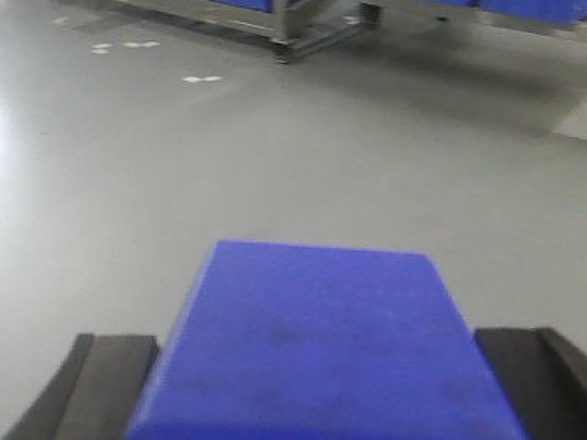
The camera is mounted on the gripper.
Quick one: depth of the spot at (126, 236)? Answer in a sentence. The estimated depth of the spot at (126, 236) from the camera is 2.00 metres.
Which of the spot at (223, 60) and the spot at (415, 382) is at the front, depth-wise? Answer in a sentence. Comparing how far the spot at (223, 60) and the spot at (415, 382) are from the camera, the nearer is the spot at (415, 382).
How distant is the spot at (383, 129) from the spot at (223, 60)? Answer in a sentence. The 3D distance between the spot at (223, 60) and the spot at (383, 129) comes to 0.97 metres.
The spot at (383, 129) closer than the spot at (66, 32)? Return a boolean. true
Compare the depth of the spot at (185, 100) and the spot at (163, 152). Which is farther? Answer in a sentence. Between the spot at (185, 100) and the spot at (163, 152), the one lying at greater depth is the spot at (185, 100).
Kindly provide the distance between the spot at (185, 100) and the spot at (126, 236). Answer in a sentence. The distance from the spot at (185, 100) to the spot at (126, 236) is 0.94 metres.
how far between the spot at (415, 382) and the spot at (66, 32)
Answer in a sentence. As the crow flies, the spot at (415, 382) to the spot at (66, 32) is 3.80 metres.
